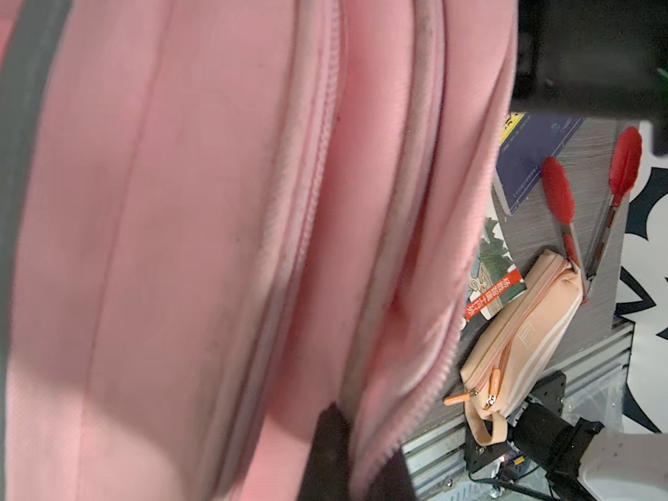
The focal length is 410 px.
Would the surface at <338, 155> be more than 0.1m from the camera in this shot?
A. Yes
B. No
B.
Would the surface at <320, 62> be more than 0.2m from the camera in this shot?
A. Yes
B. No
B.
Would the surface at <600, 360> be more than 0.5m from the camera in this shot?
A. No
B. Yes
B.
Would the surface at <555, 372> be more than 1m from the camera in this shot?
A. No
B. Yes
A.
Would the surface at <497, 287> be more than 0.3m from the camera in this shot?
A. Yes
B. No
A.
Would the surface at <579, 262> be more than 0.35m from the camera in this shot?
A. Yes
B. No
A.
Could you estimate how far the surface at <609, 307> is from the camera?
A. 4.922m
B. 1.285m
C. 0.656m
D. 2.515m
C.
